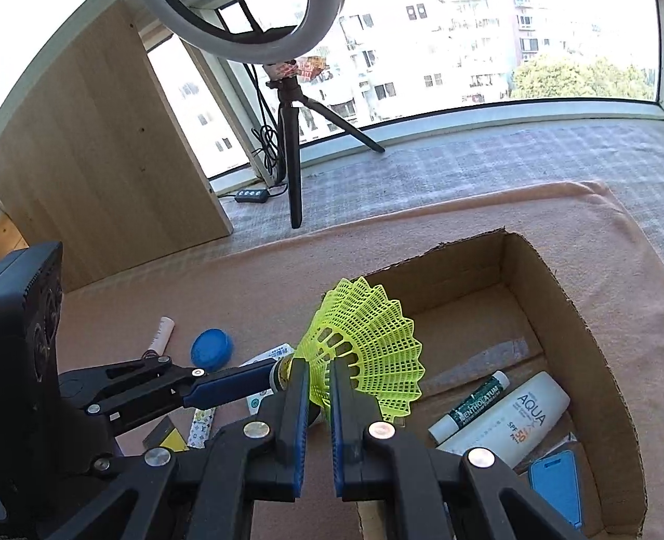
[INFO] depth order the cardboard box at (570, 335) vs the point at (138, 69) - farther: point at (138, 69)
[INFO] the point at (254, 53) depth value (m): 0.30
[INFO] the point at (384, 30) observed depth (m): 0.39
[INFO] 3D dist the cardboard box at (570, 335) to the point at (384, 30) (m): 0.48
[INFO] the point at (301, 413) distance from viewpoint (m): 0.08
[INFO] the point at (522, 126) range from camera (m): 0.44
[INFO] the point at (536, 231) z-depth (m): 0.30
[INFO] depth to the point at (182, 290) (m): 0.43
